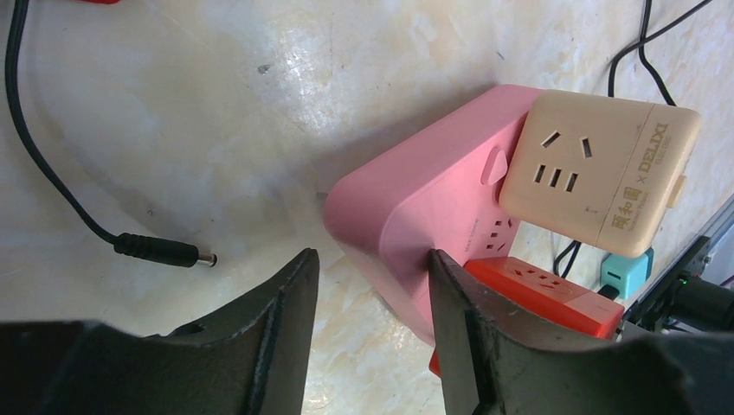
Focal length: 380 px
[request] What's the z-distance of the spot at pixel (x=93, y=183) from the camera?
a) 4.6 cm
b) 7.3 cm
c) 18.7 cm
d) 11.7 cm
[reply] d)
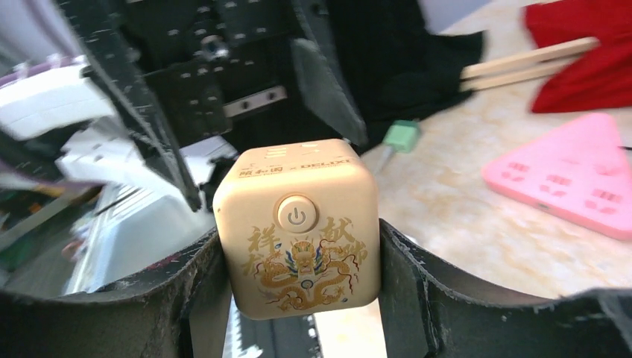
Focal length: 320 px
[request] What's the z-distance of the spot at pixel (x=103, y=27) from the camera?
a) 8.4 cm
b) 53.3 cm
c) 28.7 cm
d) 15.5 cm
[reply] d)
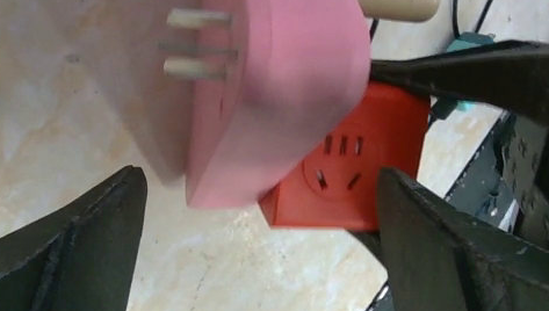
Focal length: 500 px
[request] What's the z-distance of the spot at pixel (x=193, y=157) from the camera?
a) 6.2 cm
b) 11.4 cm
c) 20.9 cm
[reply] c)
